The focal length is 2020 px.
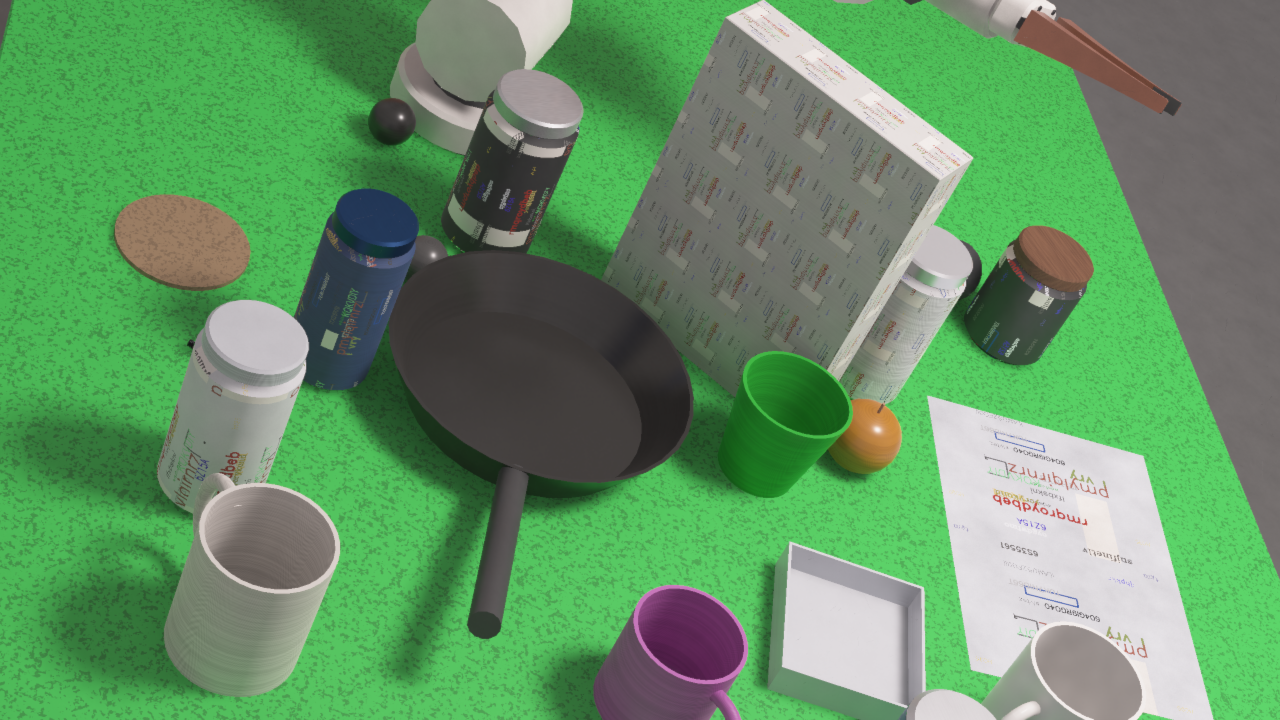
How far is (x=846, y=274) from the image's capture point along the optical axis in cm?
151.7

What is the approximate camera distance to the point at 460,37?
1663 mm

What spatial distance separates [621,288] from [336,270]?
326mm

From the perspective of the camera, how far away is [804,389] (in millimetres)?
1567

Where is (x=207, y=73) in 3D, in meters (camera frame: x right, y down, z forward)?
(-0.360, -0.238, 1.679)

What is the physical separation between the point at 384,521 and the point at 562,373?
23.0 cm

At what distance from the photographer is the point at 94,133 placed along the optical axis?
5.167ft

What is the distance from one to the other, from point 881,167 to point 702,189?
0.535 ft

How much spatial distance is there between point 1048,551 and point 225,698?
0.70m

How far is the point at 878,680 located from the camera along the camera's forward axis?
1455 millimetres

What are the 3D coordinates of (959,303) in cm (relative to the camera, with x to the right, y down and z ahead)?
(29.1, -5.1, 183.7)

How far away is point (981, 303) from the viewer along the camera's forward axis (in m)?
1.78

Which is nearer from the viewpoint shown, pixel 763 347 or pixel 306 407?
pixel 306 407

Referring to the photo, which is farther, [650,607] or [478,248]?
[478,248]

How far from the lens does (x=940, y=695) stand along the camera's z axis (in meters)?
1.31

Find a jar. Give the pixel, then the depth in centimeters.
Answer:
(1028, 295), 174.2 centimeters

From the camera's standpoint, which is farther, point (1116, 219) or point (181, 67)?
point (1116, 219)

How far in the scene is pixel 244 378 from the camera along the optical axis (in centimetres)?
125.4
